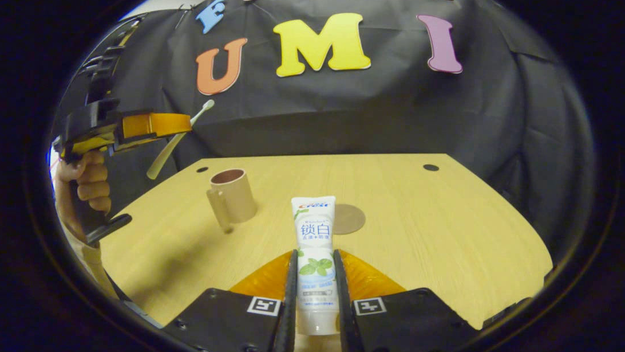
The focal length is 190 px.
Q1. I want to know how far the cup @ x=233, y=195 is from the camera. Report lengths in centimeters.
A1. Somewhere near 31.7 centimeters.

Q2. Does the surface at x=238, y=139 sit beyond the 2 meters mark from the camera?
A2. no

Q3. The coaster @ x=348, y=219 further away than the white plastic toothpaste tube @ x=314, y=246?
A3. yes

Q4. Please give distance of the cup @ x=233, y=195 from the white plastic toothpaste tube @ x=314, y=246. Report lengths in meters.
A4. About 0.240 meters.

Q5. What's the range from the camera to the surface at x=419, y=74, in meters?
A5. Depth: 0.424 meters.

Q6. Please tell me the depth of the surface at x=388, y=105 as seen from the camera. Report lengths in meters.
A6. 0.520 meters from the camera.

